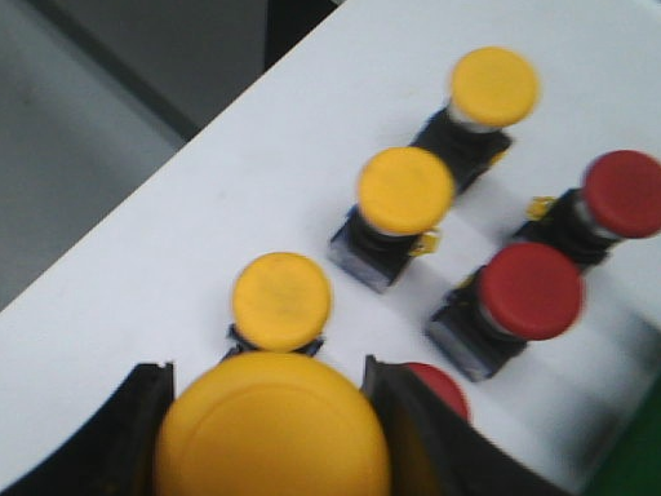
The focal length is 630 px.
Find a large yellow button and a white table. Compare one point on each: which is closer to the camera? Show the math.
Large yellow button: at (274, 470), depth ≈ 9.7 cm
White table: at (111, 368), depth ≈ 29.6 cm
Compare the depths: 9.7 < 29.6
Answer: large yellow button
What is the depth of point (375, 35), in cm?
36.9
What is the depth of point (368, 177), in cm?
25.1
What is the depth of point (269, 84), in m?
0.354
